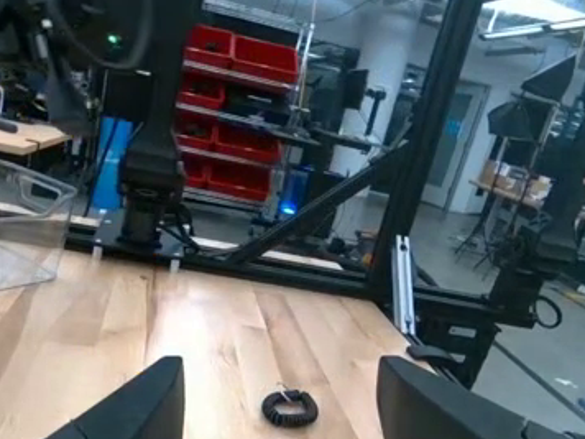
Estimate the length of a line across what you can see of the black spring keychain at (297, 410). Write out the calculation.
Real span ≈ 5.0 cm
Endpoints: (263, 401), (318, 417)
Apparent span = √((318 - 263)² + (417 - 401)²) = 57 px
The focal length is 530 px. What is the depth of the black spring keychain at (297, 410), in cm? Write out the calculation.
Distance = focal length × real span / apparent span = 530 × 5.0 / 57 = 46.5 cm
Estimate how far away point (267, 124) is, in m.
3.758
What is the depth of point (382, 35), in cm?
411.6
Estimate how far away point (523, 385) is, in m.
3.054
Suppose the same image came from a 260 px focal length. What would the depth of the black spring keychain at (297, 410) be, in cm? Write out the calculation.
Distance = focal length × real span / apparent span = 260 × 5.0 / 57 = 22.8 cm
